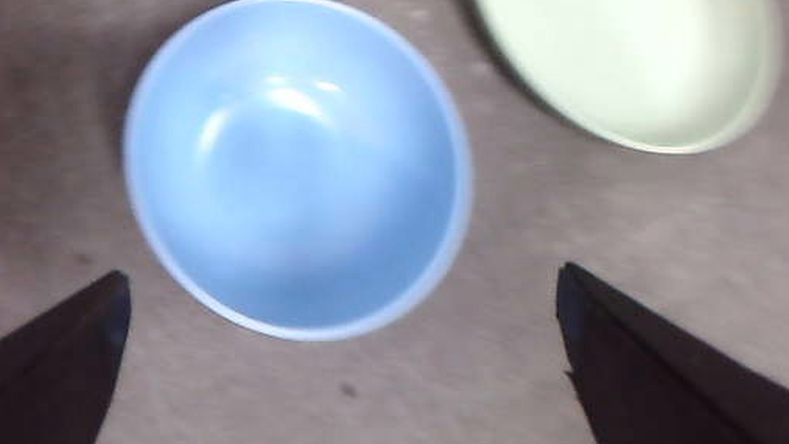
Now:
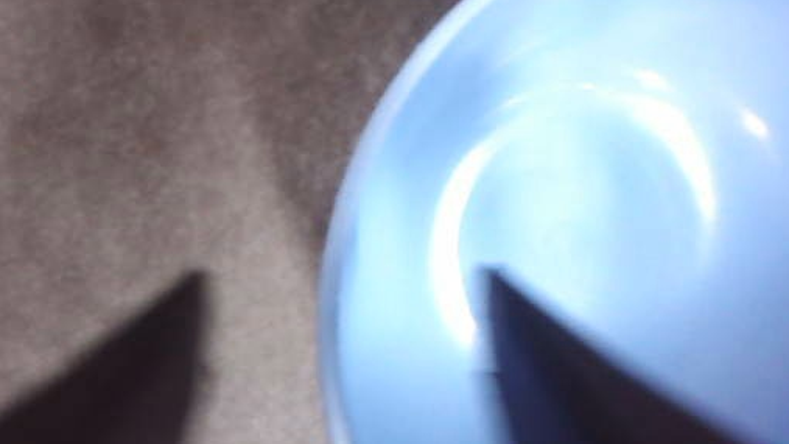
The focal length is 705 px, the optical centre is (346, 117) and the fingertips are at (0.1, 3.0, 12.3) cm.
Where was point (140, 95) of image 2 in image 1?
[39, 116]
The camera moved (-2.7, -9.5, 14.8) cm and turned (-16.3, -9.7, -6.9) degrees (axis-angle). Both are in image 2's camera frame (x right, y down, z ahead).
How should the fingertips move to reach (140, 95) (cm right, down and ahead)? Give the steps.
In image 1: (39, 116)
Lens distortion: small
Corrected for the turn = (39, 116) rotated by (16.3, 9.7, 6.9) degrees = (176, -114)
Shift in y = -114 − 95 = -209 px
Pixels from centre = -114 − 117 = -231 px
Depth = (focal length × move down − pixels from centre × move ahead) ÷ shift = (705 × (-9.5) − (-231) × 14.8) ÷ (-209) = (-6697.5 − (-3418.8)) ÷ (-209) = -3278.7 ÷ (-209) = 15.7 cm
Right of the camera = (x − centre x) × depth ÷ focal length = (140 − 346) × 15.7 ÷ 705 = -4.6 cm
Down from the camera = (y − centre y) × depth ÷ focal length = (95 − 117) × 15.7 ÷ 705 = -0.5 cm
Offset = (right, down, depth) − fingertips = (-4.6, -0.5, 15.7) − (0.1, 3.0, 12.3) = (-4.7, -3.5, 3.4) cm
Between the fingers? no
